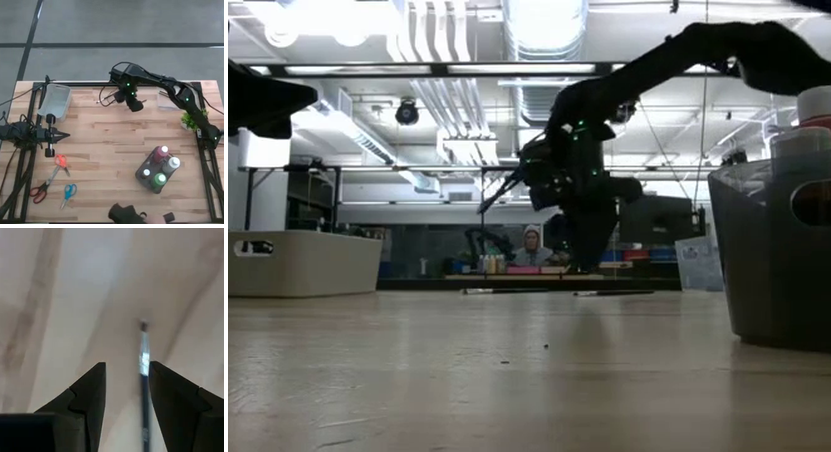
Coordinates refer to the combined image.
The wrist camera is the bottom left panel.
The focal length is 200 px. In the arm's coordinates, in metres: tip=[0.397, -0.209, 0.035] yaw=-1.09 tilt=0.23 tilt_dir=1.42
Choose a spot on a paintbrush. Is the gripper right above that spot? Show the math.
Paintbrush: pixel (144, 368)
Spot straight below the gripper: (138, 352)
Gap right in the image ≈ 0.005 m
Gap up in the image ≈ -0.012 m
Image right, in the arm's axes = (cos(yaw), sin(yaw)) = (cos(-1.09), sin(-1.09)) = (0.462, -0.887)
Image up, in the arm's axes = (-sin(yaw), cos(yaw)) = (0.887, 0.462)
Move = gap right × image right + gap up × image up = 0.005 × (0.462, -0.887) + (-0.012) × (0.887, 0.462) = (-0.008, -0.010) m
Goal = tip + move = (0.397, -0.209) + (-0.008, -0.010) = (0.389, -0.219) m
Length of the move = √((-0.008)² + (-0.010)²) = 0.013 m
Lined up (within 0.02 m)? 0.013 < 0.02, so yes
